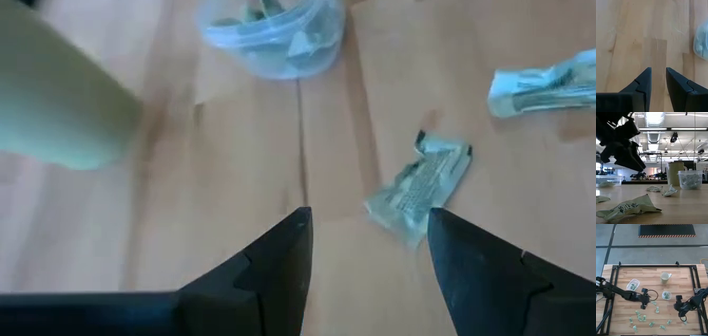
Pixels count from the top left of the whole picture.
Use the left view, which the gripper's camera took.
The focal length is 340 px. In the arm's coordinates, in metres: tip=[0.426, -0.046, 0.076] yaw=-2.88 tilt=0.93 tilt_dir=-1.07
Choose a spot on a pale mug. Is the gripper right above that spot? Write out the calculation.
Pale mug: at (52, 89)
Going straight down, the gripper lands at: (402, 267)
Gap right in the image ≈ -0.200 m
Gap up in the image ≈ 0.109 m
Image right, in the arm's axes = (cos(yaw), sin(yaw)) = (cos(-2.88), sin(-2.88)) = (-0.966, -0.259)
Image up, in the arm's axes = (-sin(yaw), cos(yaw)) = (0.259, -0.966)
Move = gap right × image right + gap up × image up = -0.200 × (-0.966, -0.259) + 0.109 × (0.259, -0.966) = (0.221, -0.053) m
Goal = tip + move = (0.426, -0.046) + (0.221, -0.053) = (0.647, -0.099) m
Length of the move = √(0.221² + (-0.053)²) = 0.227 m
Lined up (within 0.02 m)? 0.227 ≥ 0.02, so no
